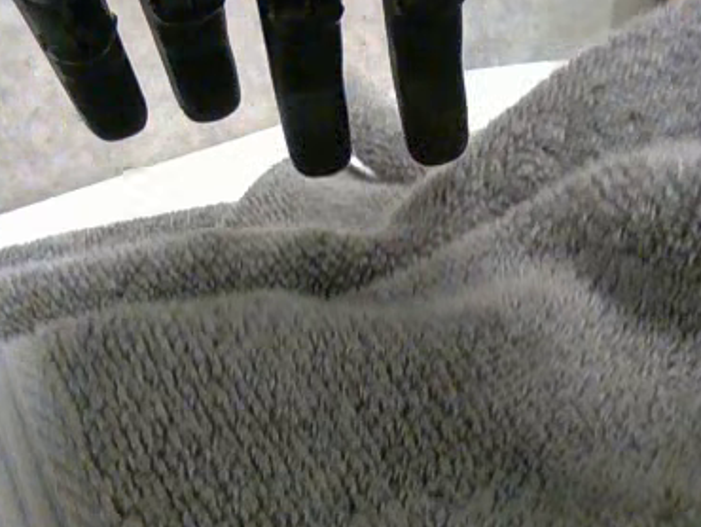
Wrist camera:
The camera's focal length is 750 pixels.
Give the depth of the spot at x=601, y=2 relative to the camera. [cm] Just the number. 114.4
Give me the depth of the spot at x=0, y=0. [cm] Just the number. 63.5
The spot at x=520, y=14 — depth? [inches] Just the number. 40.6
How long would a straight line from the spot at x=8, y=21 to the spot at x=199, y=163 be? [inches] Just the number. 7.1
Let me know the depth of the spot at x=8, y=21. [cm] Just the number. 63.8
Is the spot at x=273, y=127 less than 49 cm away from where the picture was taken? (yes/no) No
